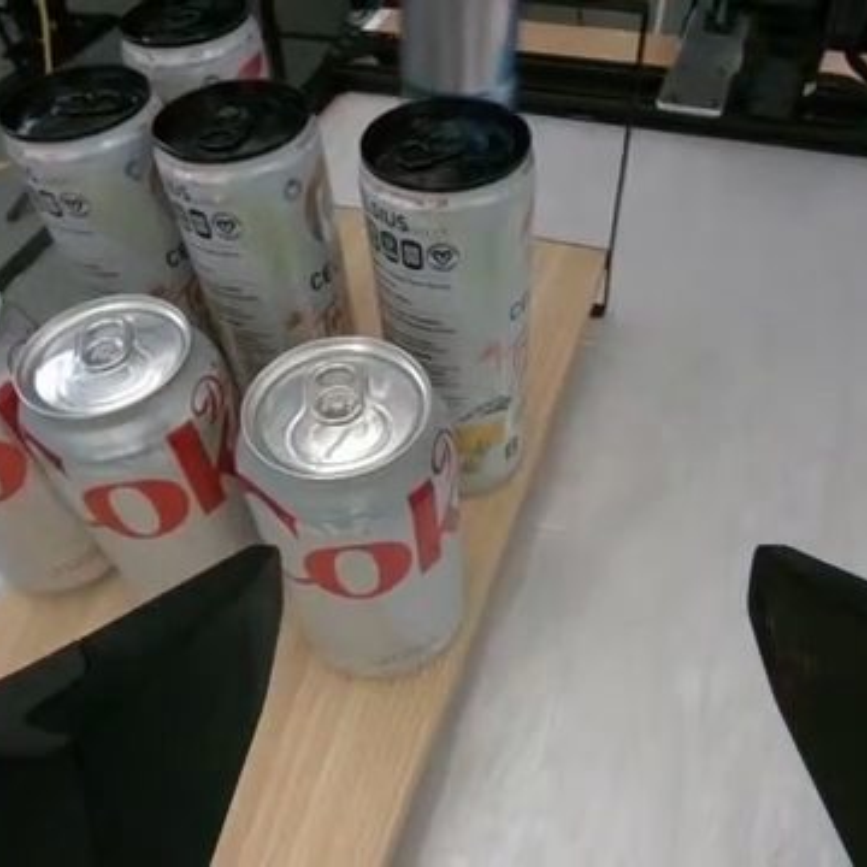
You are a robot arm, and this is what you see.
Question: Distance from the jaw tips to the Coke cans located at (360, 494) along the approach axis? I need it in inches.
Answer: About 3.8 inches, forward only.

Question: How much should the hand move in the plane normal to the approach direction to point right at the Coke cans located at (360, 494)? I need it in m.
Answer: The in-plane displacement from the gripper axis to the Coke cans located at (360, 494) amounts to 0.032 metres to the left and 0.030 metres down.

